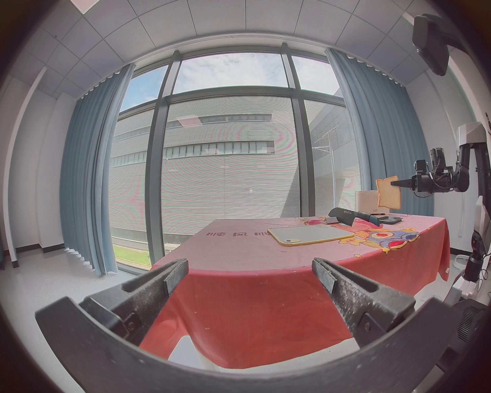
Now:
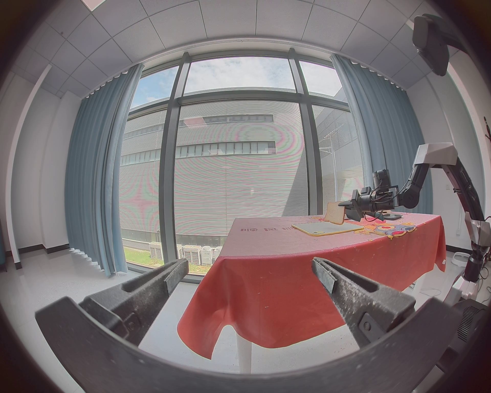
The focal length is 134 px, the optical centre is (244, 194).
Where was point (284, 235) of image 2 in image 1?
[250, 242]
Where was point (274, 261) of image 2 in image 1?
[210, 278]
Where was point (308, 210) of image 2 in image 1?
[300, 211]
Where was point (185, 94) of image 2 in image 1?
[174, 92]
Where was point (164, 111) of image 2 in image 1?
[152, 110]
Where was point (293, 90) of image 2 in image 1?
[285, 85]
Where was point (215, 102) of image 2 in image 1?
[204, 100]
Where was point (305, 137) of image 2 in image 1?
[297, 134]
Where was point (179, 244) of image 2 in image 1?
[166, 245]
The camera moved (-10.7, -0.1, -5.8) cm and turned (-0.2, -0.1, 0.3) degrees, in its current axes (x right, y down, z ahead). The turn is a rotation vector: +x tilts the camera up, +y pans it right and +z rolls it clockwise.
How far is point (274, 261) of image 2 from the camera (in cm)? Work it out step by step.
Same point in image 1: (210, 278)
Lens distortion: too large to triangulate
Depth ≈ 23.8 cm
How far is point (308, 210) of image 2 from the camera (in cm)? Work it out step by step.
Same point in image 1: (300, 211)
Lens distortion: small
With the camera's turn undone = (300, 211) rotated by (0.2, 0.1, -0.3) degrees = (300, 210)
Shift in x = 300 - 308 = -8 px, too small to triangulate
Depth ≈ 119.3 cm
